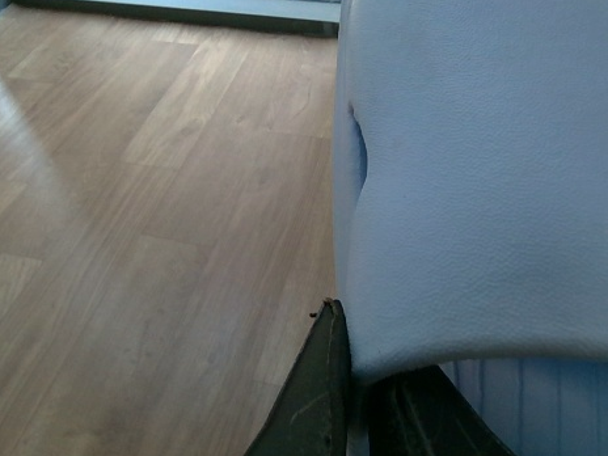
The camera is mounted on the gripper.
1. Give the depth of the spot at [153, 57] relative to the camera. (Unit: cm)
102.5 centimeters.
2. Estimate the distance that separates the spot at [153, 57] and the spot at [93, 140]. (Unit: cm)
25.6 centimeters.
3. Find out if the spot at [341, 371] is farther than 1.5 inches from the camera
Yes.
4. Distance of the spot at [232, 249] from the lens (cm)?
69.8 centimeters.
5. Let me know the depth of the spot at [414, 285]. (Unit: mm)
74 millimeters.
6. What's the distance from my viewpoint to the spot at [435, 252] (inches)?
2.9 inches.
